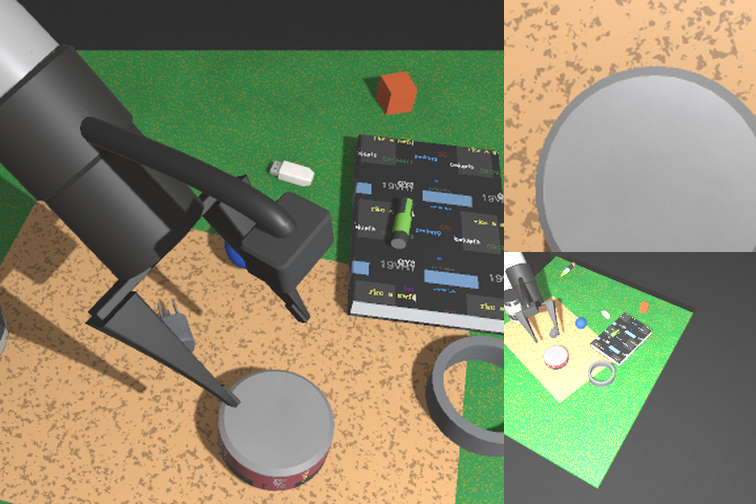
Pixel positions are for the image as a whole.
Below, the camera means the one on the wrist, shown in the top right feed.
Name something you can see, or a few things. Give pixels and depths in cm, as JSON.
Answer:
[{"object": "can", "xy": [657, 190], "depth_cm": 21.6}]

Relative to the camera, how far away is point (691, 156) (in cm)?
21.5

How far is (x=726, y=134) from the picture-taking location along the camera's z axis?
0.21 meters

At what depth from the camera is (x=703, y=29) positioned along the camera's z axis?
9.95 inches

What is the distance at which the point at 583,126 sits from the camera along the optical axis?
0.22 m
